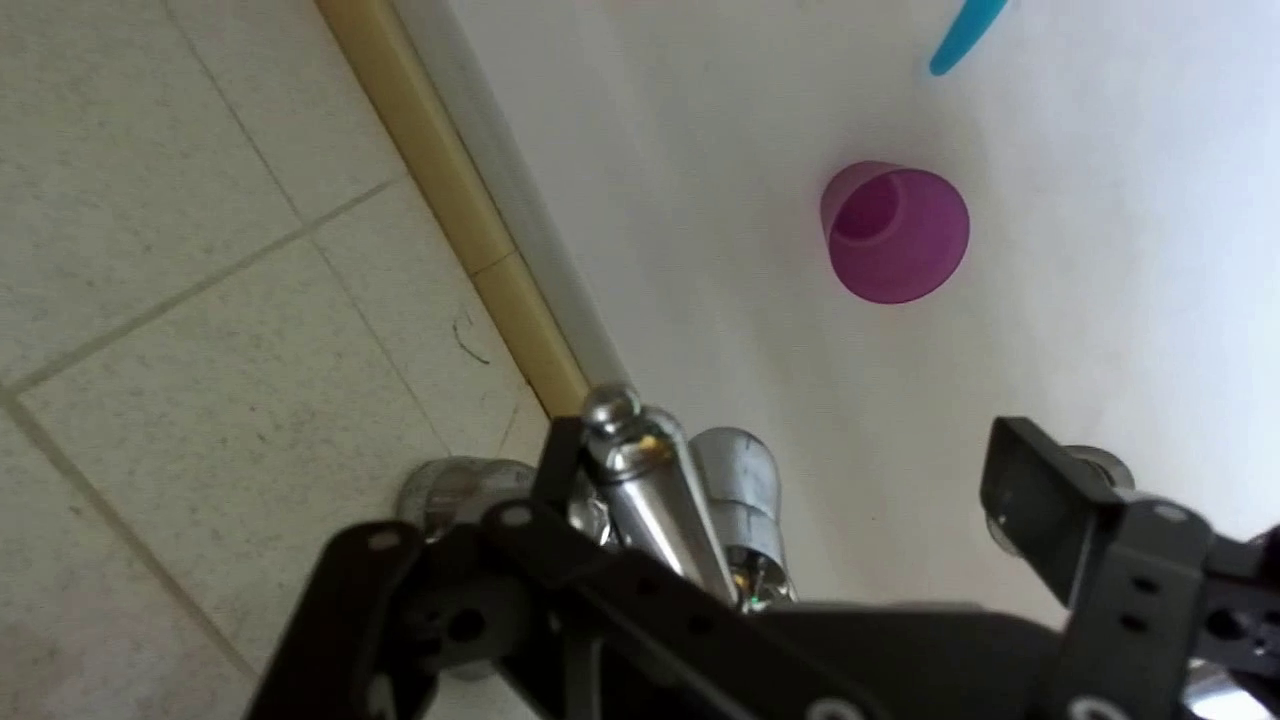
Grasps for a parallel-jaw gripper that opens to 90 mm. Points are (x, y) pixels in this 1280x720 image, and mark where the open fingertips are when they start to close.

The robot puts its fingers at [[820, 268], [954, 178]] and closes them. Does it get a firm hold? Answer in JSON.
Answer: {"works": true}

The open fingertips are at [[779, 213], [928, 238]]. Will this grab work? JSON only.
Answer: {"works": false, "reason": "finger_hits_object"}

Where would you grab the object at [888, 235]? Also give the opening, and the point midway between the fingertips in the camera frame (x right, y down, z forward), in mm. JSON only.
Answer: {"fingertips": [[827, 278], [947, 167]], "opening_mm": 90, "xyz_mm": [141, -82, 432]}

